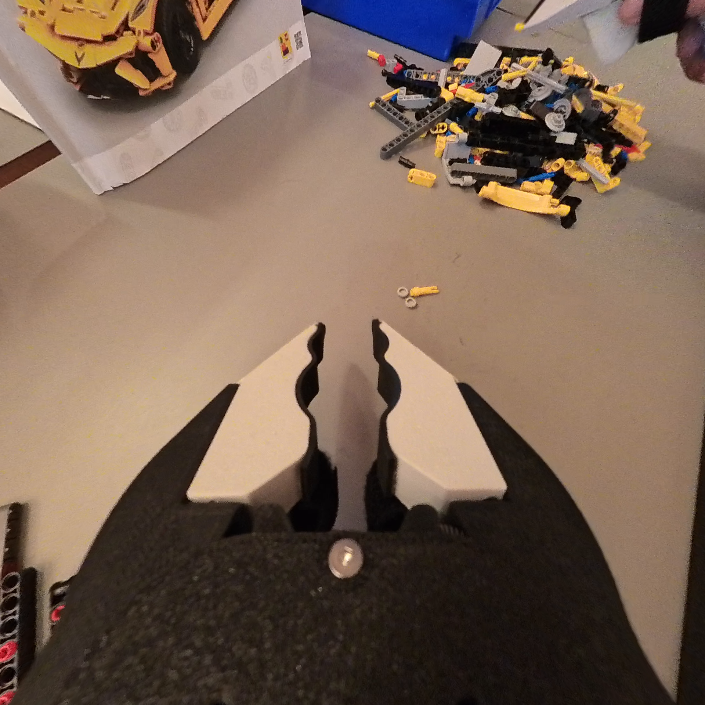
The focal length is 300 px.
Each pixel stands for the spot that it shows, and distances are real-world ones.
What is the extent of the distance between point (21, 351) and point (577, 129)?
453 millimetres

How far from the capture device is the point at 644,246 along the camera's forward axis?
251 millimetres

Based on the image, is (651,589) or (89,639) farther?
(651,589)

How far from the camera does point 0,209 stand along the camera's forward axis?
21.0 cm

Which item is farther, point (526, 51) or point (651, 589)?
point (526, 51)

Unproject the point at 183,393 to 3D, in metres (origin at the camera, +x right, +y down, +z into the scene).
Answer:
(-0.098, 0.024, 0.172)

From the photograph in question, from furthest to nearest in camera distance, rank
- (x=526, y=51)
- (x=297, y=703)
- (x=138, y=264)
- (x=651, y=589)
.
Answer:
(x=526, y=51)
(x=138, y=264)
(x=651, y=589)
(x=297, y=703)

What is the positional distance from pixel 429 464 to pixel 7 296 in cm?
26.9

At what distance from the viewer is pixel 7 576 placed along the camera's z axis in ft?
0.42

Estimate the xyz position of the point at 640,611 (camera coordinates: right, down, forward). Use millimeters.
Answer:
(144, 130, 148)

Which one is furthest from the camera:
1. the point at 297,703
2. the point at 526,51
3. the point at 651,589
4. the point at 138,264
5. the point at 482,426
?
the point at 526,51

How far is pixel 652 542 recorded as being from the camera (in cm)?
16.1

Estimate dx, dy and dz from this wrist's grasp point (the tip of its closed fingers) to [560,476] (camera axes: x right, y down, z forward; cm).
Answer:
(12.0, 8.6, 1.8)

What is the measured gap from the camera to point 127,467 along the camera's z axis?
0.15 meters

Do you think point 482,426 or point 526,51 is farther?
point 526,51

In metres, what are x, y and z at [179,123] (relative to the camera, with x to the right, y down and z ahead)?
(-0.139, -0.185, 0.238)

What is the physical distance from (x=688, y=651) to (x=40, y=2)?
457mm

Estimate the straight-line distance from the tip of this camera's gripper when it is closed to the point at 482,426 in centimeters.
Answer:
8.8

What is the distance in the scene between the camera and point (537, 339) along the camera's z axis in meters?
0.21

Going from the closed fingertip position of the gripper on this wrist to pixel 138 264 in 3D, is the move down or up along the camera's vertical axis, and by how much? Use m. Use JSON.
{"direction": "up", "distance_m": 0.046}

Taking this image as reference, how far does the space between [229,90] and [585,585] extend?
377 mm

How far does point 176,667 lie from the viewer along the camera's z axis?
3.9 centimetres

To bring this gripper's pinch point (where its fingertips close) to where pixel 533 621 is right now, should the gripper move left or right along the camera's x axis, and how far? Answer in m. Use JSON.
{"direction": "right", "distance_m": 0.026}

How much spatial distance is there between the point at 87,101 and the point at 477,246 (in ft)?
0.92

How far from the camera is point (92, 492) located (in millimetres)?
149

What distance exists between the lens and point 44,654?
44mm

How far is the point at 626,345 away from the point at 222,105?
15.02 inches
